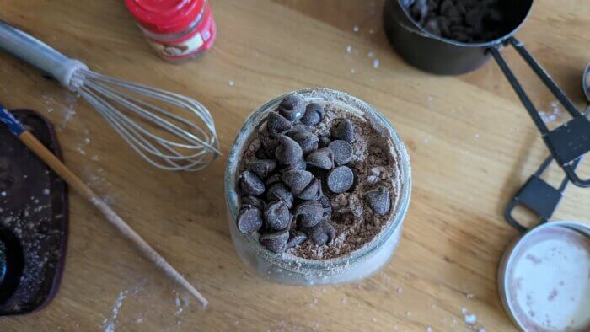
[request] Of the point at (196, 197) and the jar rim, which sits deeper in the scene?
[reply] the point at (196, 197)
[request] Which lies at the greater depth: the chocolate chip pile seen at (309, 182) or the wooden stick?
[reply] the wooden stick
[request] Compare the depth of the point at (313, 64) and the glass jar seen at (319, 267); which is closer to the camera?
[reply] the glass jar seen at (319, 267)
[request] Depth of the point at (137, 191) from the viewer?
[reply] 0.375 m
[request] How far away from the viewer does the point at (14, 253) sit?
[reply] 0.365 m
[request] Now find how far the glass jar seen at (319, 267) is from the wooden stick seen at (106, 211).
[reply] 0.135 m
